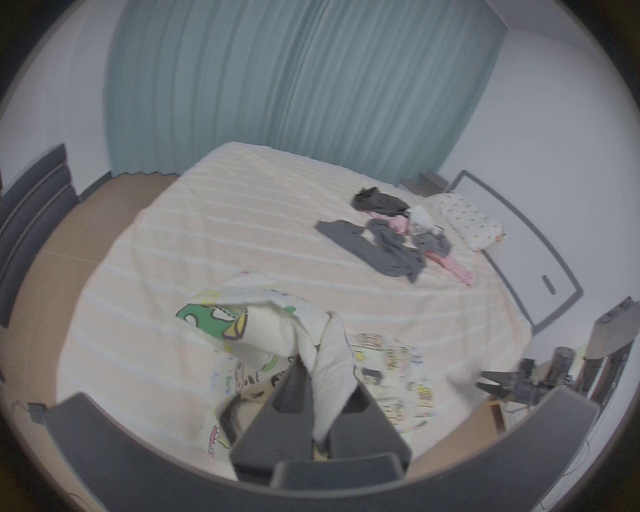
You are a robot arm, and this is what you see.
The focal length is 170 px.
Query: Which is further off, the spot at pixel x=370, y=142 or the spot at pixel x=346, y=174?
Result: Looks like the spot at pixel x=370, y=142.
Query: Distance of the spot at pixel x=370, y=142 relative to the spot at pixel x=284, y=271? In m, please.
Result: Roughly 1.484 m.
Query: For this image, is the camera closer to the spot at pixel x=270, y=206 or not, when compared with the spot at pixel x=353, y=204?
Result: Yep
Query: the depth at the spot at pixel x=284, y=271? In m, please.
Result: 0.378 m, roughly.
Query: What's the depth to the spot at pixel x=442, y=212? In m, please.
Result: Its depth is about 1.189 m.
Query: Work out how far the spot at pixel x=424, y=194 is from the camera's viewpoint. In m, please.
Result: 1.509 m from the camera.
